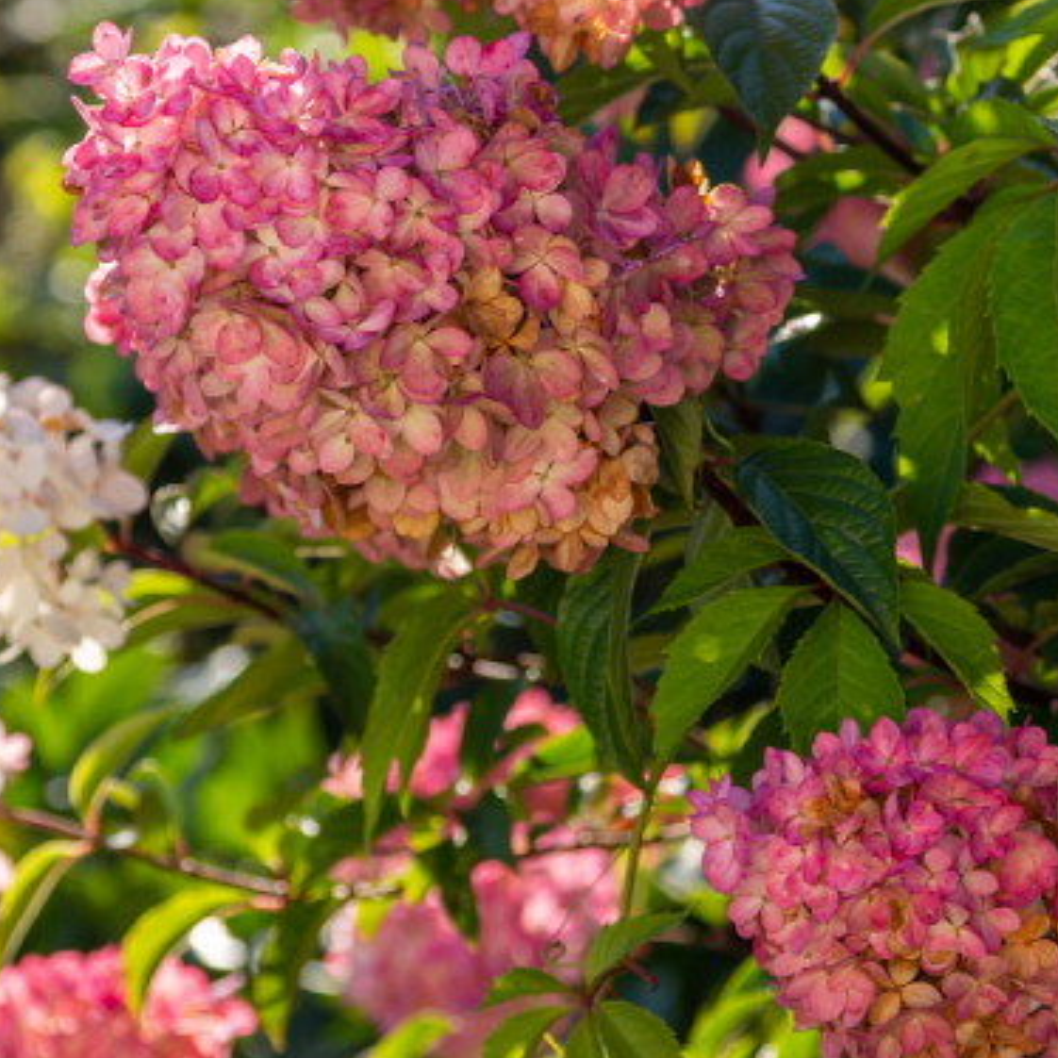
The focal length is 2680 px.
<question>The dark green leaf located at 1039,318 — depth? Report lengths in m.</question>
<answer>Approx. 0.666 m</answer>
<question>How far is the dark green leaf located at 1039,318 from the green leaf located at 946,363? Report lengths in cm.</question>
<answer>Approx. 3.8 cm</answer>
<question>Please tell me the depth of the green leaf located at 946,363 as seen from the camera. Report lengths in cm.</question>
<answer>Approx. 69.7 cm</answer>
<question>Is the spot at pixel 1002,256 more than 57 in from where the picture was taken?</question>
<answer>No</answer>
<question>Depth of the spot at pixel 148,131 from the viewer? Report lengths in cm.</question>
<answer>Approx. 63.2 cm</answer>
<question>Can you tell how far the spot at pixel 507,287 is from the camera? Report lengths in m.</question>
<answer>Approx. 0.640 m</answer>
